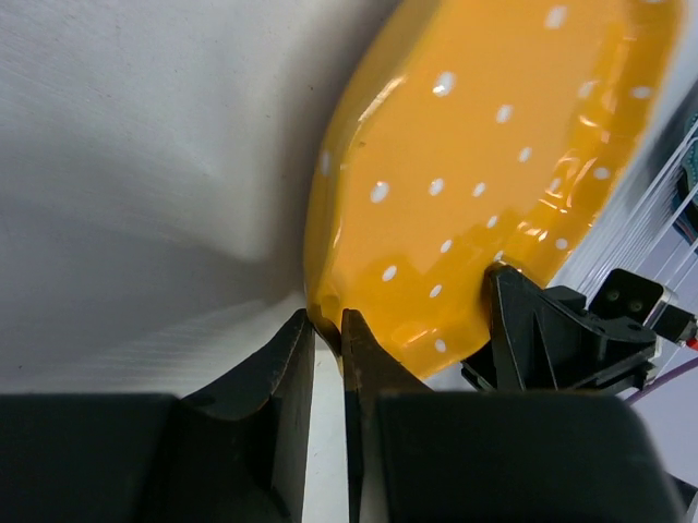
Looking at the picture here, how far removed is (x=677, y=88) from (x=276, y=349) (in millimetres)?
454

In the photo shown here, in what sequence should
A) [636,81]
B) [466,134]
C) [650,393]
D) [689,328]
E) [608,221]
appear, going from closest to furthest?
[466,134] → [636,81] → [689,328] → [608,221] → [650,393]

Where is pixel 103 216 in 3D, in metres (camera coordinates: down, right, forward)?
(-0.012, -0.055, 0.096)

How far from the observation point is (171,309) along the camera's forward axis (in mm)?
123

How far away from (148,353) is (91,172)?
0.191ft

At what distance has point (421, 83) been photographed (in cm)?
12.8

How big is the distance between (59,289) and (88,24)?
0.06m

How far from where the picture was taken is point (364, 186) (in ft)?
0.45

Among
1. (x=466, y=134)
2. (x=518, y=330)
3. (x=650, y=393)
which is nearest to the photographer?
(x=466, y=134)

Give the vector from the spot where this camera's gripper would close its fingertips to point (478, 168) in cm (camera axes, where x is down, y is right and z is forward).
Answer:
(-5.7, 5.9, 2.0)

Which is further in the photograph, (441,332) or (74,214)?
(441,332)

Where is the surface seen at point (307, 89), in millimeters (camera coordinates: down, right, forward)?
(-49, -10, 116)

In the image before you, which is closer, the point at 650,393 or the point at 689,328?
the point at 689,328

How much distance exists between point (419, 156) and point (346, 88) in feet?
0.12

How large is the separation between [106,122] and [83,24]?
0.058 feet

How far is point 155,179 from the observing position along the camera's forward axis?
0.329ft

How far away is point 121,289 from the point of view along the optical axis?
0.11 m

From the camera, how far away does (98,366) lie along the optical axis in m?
0.12

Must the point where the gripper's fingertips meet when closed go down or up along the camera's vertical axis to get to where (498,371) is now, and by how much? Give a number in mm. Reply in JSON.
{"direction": "down", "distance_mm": 39}

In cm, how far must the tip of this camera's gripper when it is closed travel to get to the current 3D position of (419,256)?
5.0

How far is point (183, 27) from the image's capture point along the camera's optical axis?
88 millimetres

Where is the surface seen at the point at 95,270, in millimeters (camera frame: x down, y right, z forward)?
(0, -60, 102)

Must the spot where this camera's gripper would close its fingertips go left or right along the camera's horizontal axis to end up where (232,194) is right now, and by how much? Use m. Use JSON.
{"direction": "left", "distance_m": 0.025}

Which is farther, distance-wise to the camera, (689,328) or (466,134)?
(689,328)

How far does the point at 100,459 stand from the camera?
30 mm

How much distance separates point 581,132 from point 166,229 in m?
0.20

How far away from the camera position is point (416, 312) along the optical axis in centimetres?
19.7
